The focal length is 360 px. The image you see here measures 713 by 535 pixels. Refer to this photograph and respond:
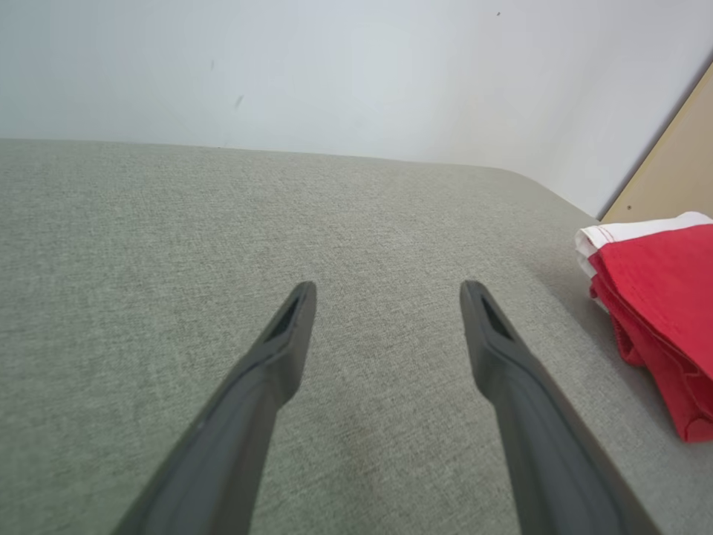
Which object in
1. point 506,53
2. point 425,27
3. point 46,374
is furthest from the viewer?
point 506,53

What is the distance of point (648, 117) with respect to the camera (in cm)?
94.6

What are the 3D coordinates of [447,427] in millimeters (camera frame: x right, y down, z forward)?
(39, 70, 150)

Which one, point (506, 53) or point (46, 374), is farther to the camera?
point (506, 53)

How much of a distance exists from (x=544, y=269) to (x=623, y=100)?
841 millimetres

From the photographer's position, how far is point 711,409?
0.172 metres

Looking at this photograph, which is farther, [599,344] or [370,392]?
[599,344]

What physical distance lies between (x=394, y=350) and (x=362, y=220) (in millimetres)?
134

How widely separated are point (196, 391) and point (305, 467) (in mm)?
47

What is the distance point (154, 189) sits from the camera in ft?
0.768

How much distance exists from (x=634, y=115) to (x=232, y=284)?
1.167 metres

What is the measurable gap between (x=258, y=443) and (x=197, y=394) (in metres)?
0.068

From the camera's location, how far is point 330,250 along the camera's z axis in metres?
0.232

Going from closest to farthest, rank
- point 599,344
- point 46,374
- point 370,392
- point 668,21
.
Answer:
1. point 46,374
2. point 370,392
3. point 599,344
4. point 668,21

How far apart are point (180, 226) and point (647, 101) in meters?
1.201

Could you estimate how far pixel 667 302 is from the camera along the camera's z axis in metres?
0.213

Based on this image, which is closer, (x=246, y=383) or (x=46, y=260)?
(x=246, y=383)

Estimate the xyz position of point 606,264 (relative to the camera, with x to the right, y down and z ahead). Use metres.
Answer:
(0.164, -0.003, 0.222)

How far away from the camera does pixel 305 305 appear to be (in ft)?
0.324

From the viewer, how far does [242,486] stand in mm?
65

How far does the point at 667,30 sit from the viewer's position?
767 mm

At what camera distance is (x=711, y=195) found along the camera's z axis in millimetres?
820

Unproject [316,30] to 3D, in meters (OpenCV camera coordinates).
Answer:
(-0.049, -0.293, 0.451)
